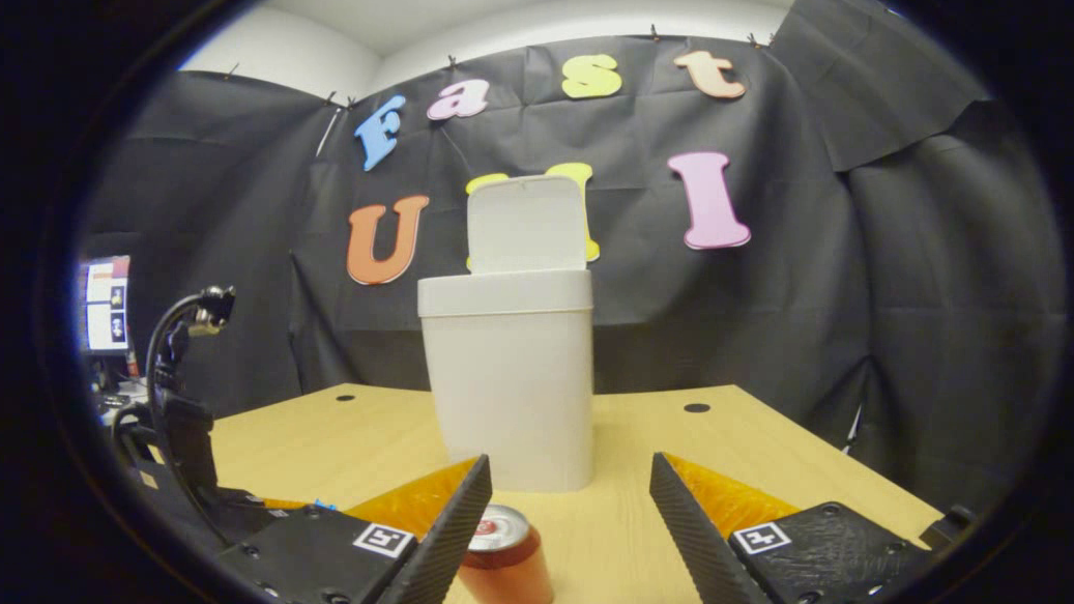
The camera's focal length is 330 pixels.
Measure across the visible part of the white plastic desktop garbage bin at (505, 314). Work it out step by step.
Real span ≈ 19.0 cm
Edge pixels: (423, 335), (592, 333)
Span in pixels = √((592 − 423)² + (335 − 333)²) = 169 px
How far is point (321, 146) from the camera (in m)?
0.915
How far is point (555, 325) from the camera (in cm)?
34.2
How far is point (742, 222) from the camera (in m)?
0.703
